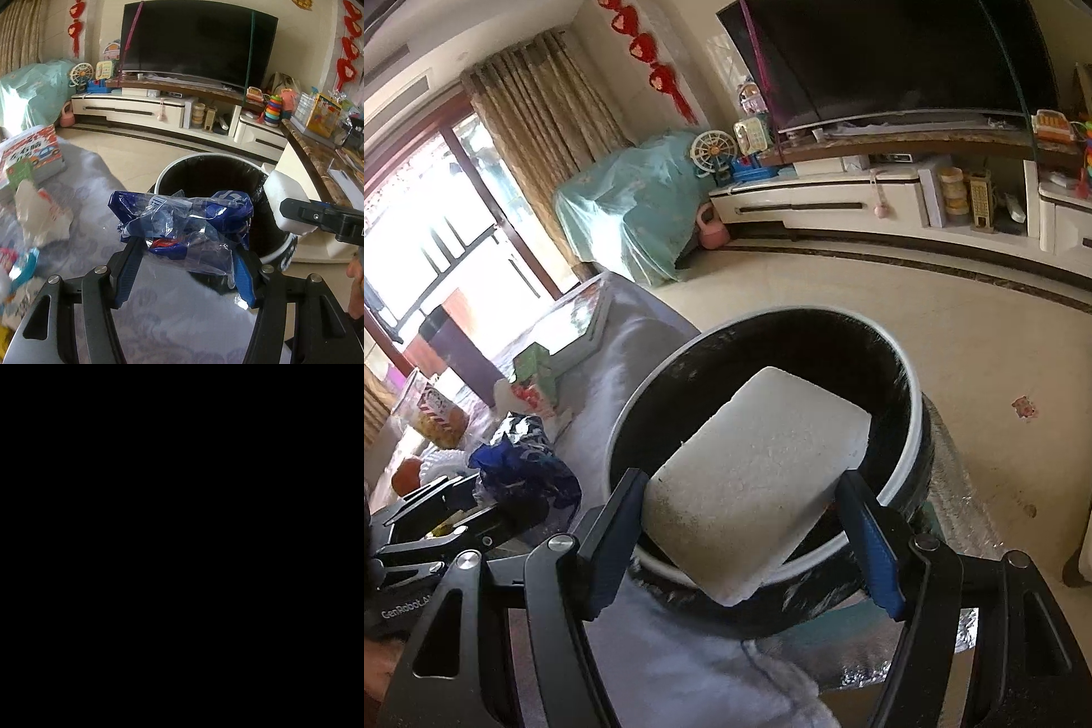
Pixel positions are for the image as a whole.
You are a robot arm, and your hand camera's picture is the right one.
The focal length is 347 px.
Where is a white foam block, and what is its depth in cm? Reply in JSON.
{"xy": [760, 476], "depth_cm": 10.3}
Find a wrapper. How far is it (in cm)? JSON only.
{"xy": [525, 476], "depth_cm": 16.5}
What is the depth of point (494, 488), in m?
0.151
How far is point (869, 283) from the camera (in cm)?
104.5
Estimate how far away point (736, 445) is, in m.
0.112
